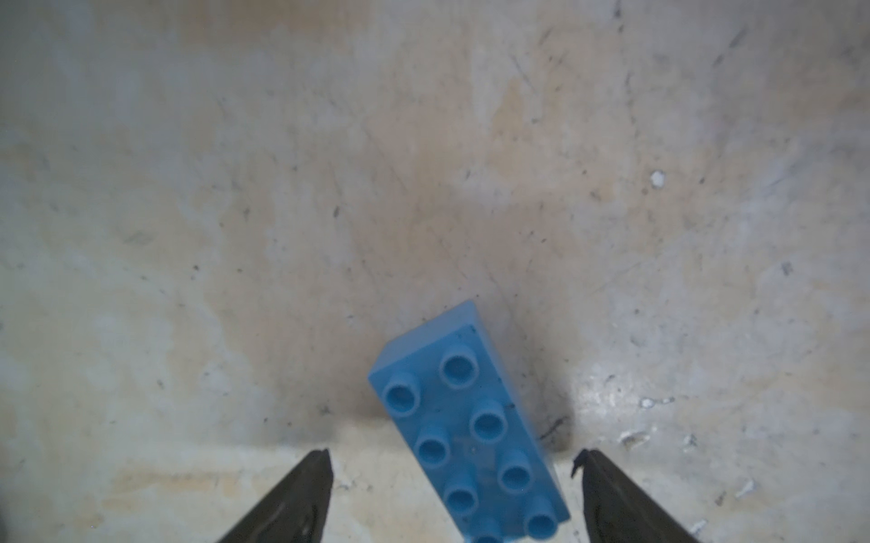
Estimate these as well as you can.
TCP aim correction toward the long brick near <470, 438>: right 0.3 in and up 0.8 in
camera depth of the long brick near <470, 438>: 3.1 in
